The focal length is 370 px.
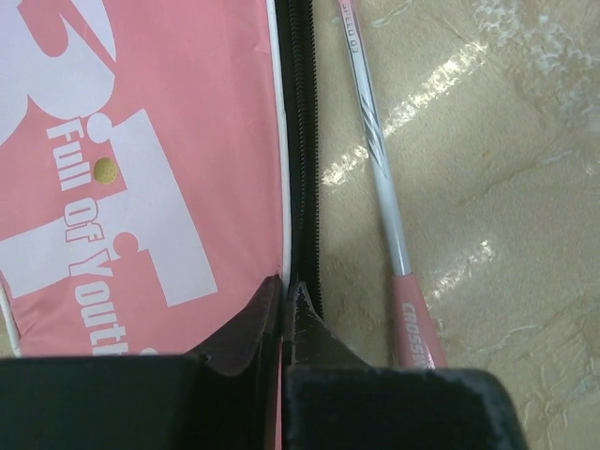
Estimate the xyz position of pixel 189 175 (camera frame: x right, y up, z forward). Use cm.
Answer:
(-4.9, 2.2, 15.3)

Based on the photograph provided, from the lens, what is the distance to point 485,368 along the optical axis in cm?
15.0

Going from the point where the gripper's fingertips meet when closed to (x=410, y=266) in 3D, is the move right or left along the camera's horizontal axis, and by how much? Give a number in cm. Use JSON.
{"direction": "right", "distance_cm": 4.9}

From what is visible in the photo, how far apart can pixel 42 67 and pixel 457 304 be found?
20.3 cm

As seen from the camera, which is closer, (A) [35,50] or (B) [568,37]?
(B) [568,37]

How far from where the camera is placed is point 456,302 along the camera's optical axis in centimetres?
14.9

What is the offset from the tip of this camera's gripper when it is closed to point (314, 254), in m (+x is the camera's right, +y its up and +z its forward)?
(0.012, 0.014, 0.001)

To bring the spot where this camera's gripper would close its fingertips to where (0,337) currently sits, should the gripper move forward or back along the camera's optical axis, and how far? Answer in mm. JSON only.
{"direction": "forward", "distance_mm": 44}

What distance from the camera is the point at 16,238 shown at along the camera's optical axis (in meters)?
0.165

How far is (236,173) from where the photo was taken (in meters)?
0.148

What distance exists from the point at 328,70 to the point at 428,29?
0.138 ft

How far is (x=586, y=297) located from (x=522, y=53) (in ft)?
0.318

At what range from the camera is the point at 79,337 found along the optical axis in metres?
0.167

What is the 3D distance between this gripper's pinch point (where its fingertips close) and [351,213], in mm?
41

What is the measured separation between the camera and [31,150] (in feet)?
0.526

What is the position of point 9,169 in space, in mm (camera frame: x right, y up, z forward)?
(-133, 26, 162)

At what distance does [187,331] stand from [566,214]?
16.2 cm

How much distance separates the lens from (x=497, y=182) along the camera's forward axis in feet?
0.468

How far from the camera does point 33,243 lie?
0.165m

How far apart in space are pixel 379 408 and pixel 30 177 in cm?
18.8

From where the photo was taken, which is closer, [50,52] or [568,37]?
[568,37]

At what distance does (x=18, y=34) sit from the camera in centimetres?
15.7

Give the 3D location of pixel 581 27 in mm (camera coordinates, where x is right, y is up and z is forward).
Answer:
(101, 74, 133)

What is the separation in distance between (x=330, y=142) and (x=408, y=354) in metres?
0.088
